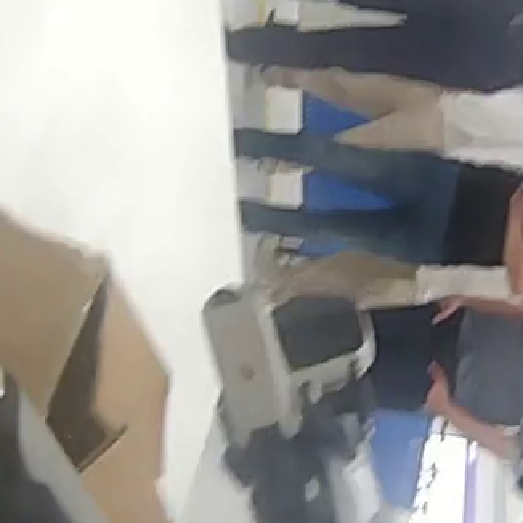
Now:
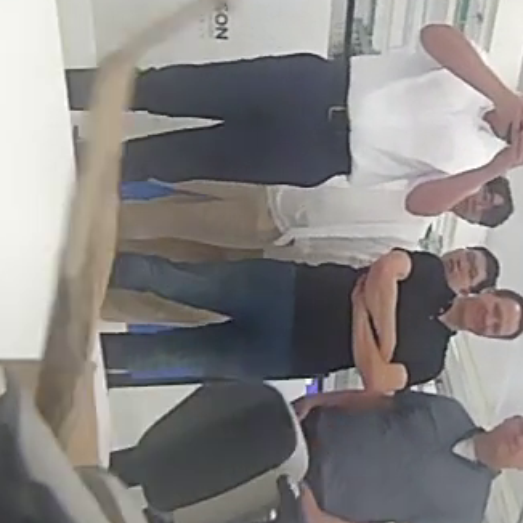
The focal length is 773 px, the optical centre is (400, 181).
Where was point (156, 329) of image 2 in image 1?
[324, 207]
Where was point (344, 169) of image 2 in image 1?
[520, 81]
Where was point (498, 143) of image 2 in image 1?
out of view
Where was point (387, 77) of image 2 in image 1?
out of view
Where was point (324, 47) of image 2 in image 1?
out of view
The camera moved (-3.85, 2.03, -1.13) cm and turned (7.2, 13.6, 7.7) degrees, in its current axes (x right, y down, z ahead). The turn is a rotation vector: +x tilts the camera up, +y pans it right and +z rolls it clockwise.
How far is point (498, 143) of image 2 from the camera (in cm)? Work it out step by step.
In image 1: out of view, so can't triangulate
Estimated depth: about 222.2 cm
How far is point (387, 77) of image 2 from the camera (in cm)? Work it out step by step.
In image 1: out of view, so can't triangulate
Estimated depth: about 215.1 cm
